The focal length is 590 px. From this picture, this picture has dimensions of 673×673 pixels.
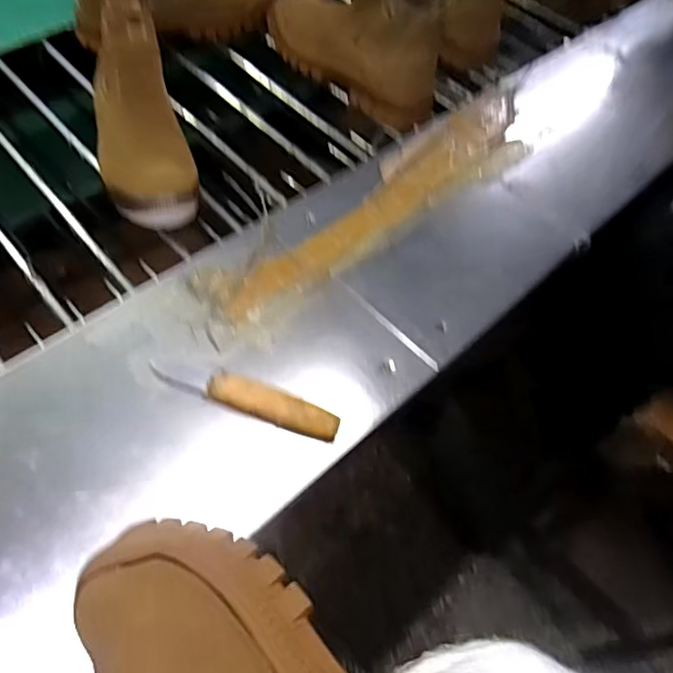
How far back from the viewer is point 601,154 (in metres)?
0.790

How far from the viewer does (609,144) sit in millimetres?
811

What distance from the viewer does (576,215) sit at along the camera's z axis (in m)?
0.692

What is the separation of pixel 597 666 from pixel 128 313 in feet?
3.600

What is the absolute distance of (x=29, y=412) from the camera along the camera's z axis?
1.462 feet

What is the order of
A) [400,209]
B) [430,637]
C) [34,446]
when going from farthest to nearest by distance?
[430,637], [400,209], [34,446]

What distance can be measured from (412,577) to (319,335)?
808 mm

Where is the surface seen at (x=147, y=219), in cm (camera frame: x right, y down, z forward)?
(-19.6, -12.1, 58.6)

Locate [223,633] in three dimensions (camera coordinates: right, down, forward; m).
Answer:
(-0.051, 0.133, 0.265)

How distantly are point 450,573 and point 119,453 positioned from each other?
931 millimetres

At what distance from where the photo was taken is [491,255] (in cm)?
63.5

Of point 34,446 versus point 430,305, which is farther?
point 430,305

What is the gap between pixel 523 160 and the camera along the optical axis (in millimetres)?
735

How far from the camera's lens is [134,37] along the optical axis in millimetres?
582

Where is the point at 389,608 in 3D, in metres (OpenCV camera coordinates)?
(0.098, 0.520, 1.164)

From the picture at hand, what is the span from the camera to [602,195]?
2.394ft

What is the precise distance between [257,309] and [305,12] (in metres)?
0.474

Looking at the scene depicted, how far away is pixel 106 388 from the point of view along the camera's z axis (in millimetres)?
468

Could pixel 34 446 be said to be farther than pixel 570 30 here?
No

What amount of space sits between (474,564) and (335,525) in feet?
0.897

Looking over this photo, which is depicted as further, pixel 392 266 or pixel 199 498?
pixel 392 266

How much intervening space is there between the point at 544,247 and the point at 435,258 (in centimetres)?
12.3

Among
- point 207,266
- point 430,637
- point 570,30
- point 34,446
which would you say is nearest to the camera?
point 34,446
